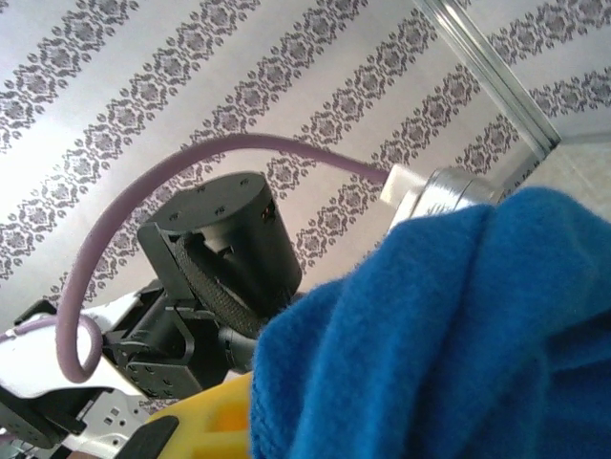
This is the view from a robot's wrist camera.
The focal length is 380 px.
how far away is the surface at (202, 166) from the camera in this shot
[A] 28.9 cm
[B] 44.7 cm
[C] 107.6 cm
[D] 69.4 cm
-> D
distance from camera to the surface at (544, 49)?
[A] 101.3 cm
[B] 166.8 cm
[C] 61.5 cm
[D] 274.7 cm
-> C
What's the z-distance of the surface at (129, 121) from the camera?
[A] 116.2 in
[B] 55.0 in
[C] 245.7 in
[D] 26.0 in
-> D
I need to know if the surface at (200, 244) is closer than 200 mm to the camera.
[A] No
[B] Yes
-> B
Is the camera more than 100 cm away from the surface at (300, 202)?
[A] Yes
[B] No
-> B
